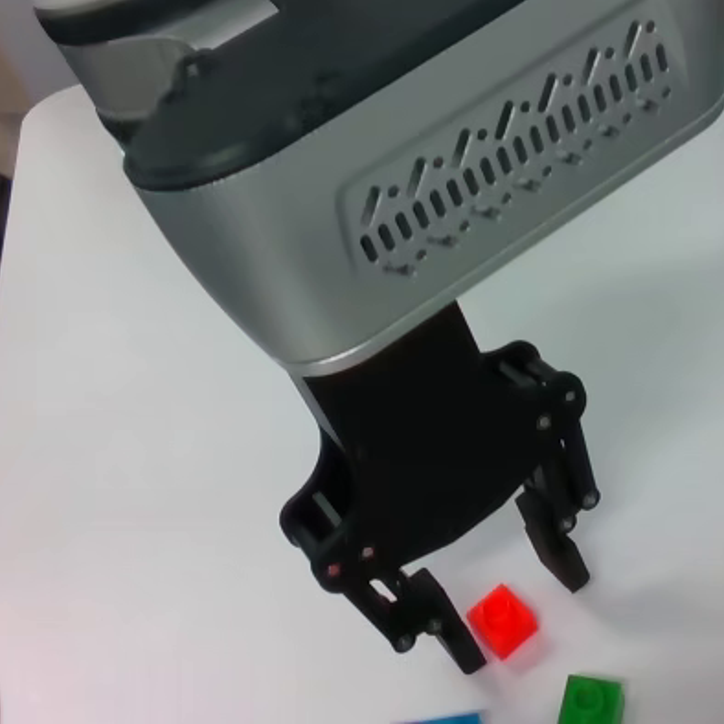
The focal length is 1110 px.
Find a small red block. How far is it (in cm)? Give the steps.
Pixel: (504, 622)
Opposite edges: (484, 600), (522, 642)
Apparent span = √((522 − 484)² + (642 − 600)²) = 57 px
Actual span ≈ 1.7 cm
Distance = focal length × actual span / apparent span = 1110 × 1.7 / 57 = 33.1 cm
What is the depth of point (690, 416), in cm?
38.5
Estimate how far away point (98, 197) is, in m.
0.592
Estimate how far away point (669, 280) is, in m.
0.436
